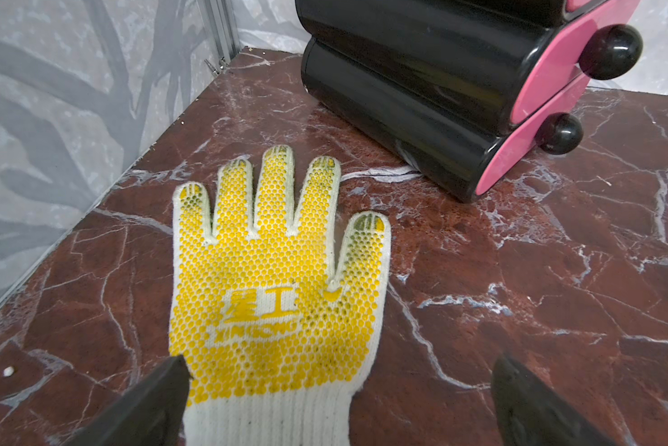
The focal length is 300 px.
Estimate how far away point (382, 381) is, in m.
0.159
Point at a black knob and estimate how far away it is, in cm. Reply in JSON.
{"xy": [615, 46], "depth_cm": 18.3}
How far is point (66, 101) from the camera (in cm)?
26.3
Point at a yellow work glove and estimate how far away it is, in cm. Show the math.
Position in the image: (274, 330)
Edge pixels: (171, 306), (382, 313)
Size in pixels = sqrt((382 - 171)**2 + (313 - 306)**2) = 211 px
True size ~ 12.1 cm
Distance from the camera = focal length * true size / size in pixels = 300 * 12.1 / 211 = 17.2 cm
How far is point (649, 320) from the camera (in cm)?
18.0
